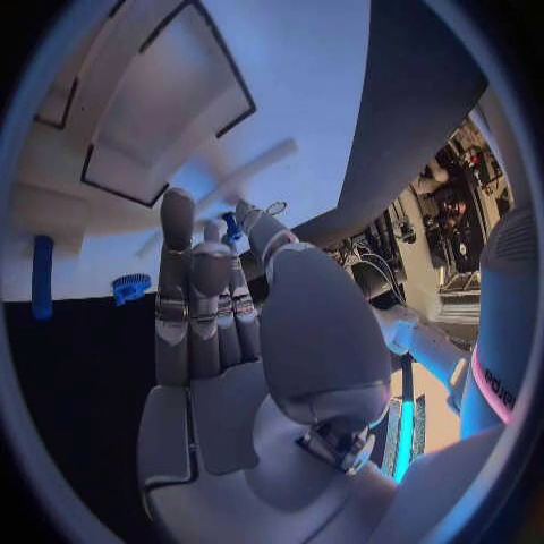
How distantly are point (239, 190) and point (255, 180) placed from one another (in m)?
0.014

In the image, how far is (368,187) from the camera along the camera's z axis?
204 millimetres

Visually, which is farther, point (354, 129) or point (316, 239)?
point (316, 239)

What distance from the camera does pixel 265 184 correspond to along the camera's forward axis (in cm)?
11.9

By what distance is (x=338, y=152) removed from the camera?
11.3 cm

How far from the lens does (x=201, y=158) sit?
73 mm

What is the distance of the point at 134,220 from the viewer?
0.087m

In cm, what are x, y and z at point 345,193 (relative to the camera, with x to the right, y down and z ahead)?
(11.4, -9.4, 20.0)

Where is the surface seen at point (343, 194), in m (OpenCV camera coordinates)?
(0.113, -0.093, 0.202)

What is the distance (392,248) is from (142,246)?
0.739 meters

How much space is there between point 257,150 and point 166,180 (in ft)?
0.188

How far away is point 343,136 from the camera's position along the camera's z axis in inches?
3.80

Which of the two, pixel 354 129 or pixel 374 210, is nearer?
pixel 354 129

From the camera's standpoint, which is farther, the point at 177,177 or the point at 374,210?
the point at 374,210

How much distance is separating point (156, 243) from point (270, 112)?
13.7cm

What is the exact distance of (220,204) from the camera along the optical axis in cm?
11.8

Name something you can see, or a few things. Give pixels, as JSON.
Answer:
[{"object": "blue peg", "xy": [44, 275]}]

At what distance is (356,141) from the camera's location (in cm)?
10.4
